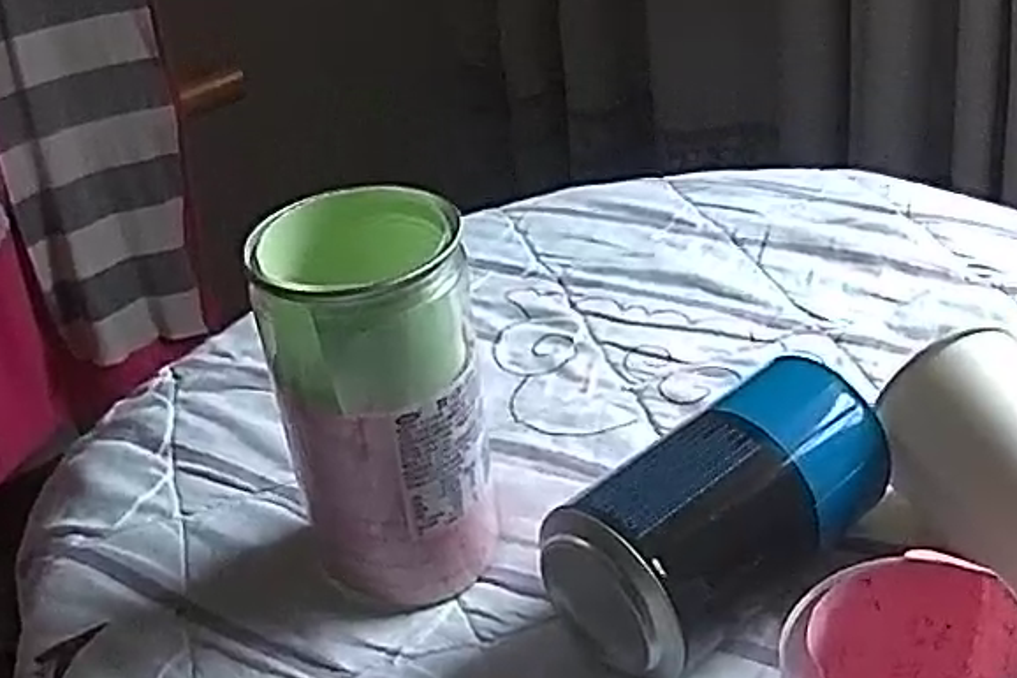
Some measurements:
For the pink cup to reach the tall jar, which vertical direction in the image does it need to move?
up
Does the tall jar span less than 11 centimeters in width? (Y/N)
Y
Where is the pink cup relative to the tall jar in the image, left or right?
right
